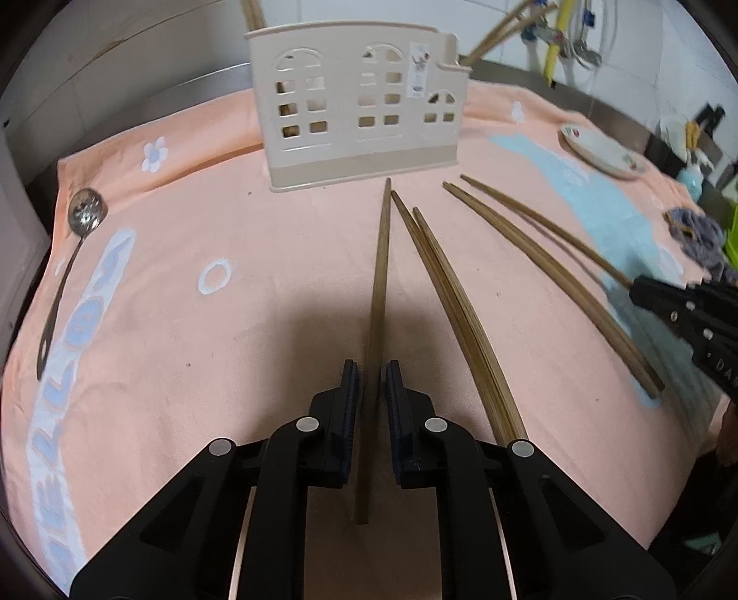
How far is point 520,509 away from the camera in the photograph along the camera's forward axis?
4.7cm

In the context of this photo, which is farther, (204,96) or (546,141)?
(546,141)

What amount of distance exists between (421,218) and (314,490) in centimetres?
18.2

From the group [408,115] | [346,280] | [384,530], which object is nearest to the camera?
[384,530]

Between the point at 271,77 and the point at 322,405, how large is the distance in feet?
0.693

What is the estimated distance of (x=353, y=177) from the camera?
23.5 cm

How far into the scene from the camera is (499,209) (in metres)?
0.216

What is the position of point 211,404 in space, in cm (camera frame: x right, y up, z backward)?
(-7.6, -5.0, -11.4)

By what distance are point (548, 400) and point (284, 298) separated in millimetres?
151

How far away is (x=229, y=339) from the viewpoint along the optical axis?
0.136 m

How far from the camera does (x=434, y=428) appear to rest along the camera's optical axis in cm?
7.5

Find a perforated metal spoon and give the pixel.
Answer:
(85, 214)

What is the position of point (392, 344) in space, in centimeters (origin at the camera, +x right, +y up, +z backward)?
(1.0, -2.2, -13.7)

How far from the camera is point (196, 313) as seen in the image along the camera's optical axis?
5.76 inches

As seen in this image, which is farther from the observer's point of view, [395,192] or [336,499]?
[395,192]

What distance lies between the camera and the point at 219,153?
0.273m

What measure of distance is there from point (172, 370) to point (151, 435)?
0.126ft

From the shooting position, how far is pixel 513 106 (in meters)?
0.364

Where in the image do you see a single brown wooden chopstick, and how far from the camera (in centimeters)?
(378, 295), 15.4 centimeters
